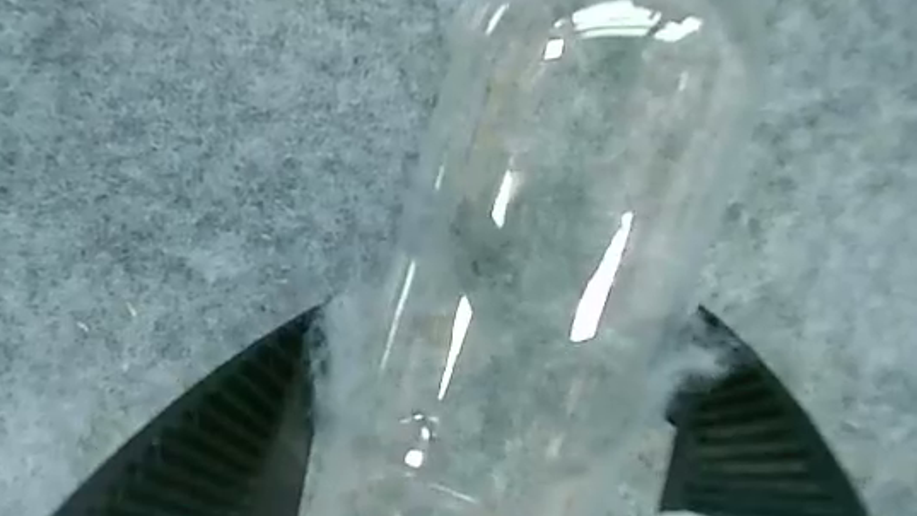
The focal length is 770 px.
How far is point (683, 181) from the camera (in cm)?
11.8
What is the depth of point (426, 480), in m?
0.13
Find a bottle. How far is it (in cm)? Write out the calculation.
Location: (588, 122)
Edge pixels: (417, 174), (699, 264)
Span in the image = sqrt((699 - 417)**2 + (264 - 174)**2) = 296 px
True span ~ 4.7 cm
Distance from the camera = focal length * true span / span in the image = 770 * 4.7 / 296 = 12.2 cm
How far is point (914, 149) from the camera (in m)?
0.12
